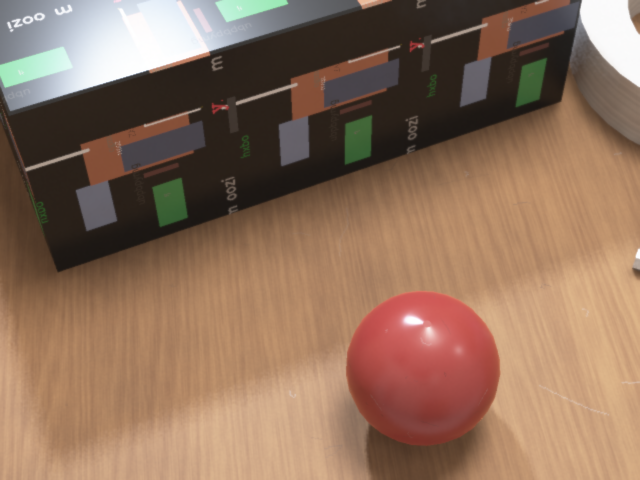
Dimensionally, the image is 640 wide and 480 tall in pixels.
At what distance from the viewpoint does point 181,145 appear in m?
0.353

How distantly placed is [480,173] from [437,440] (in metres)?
0.116

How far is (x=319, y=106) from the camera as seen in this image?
0.366 m

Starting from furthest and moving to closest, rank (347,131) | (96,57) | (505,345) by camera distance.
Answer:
(347,131) > (505,345) > (96,57)

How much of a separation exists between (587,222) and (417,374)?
4.35 inches

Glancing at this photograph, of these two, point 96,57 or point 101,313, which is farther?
point 101,313

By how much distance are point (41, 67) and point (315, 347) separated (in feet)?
0.379

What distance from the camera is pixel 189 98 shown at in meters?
0.340

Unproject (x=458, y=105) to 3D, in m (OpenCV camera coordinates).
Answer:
(0.047, -0.046, 0.395)

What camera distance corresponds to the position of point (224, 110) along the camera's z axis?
35.0 cm

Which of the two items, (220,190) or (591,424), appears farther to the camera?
(220,190)

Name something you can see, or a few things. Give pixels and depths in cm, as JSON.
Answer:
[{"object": "ball", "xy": [423, 368], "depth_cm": 30.2}]

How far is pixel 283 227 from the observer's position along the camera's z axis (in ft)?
1.260

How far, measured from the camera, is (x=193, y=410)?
1.118ft

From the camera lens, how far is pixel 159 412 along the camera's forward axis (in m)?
0.341

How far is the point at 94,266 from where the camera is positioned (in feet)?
1.230

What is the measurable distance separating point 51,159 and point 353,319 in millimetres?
103

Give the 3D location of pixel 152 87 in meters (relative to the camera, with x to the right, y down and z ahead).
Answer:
(-0.048, -0.044, 0.331)
